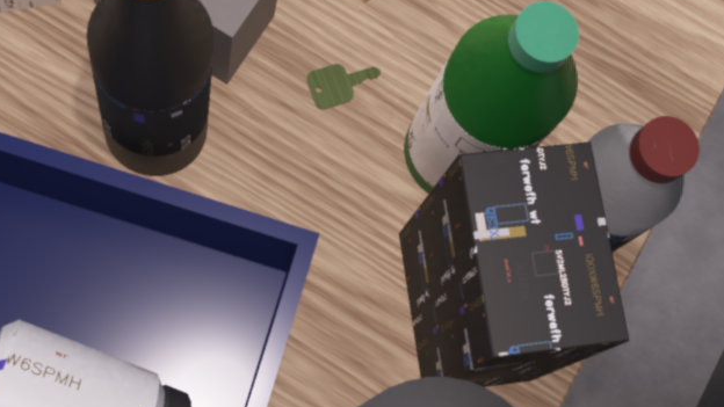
I want to know how far the bottle at (497, 91) is from the box at (512, 267). I need it in mm. Answer in a sentence. Answer: Taking depth into account, the bottle at (497, 91) and the box at (512, 267) are 90mm apart.
i need the depth for the key at (337, 84)
I need it in mm. Answer in a sentence. Answer: The range from the camera to the key at (337, 84) is 727mm.
Which one is more in the foreground, pixel (484, 15) or pixel (473, 174)? Answer in a sentence. Answer: In the comparison between pixel (484, 15) and pixel (473, 174), the closer to the camera is pixel (473, 174).
How much distance separates the camera from the bottle at (497, 91), in mm? Answer in a sentence. Answer: The depth at the bottle at (497, 91) is 582mm.
In this picture, how far from the camera is the box at (512, 267), in mm? Answer in a sentence. Answer: The camera is separated from the box at (512, 267) by 549mm.
